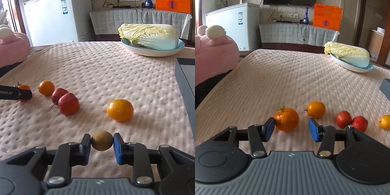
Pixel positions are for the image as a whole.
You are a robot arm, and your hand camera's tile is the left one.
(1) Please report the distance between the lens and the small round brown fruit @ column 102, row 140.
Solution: 13.0 cm
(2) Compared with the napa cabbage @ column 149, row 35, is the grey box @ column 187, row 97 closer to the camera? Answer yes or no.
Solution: yes
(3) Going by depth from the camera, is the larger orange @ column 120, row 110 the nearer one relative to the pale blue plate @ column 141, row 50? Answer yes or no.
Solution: yes
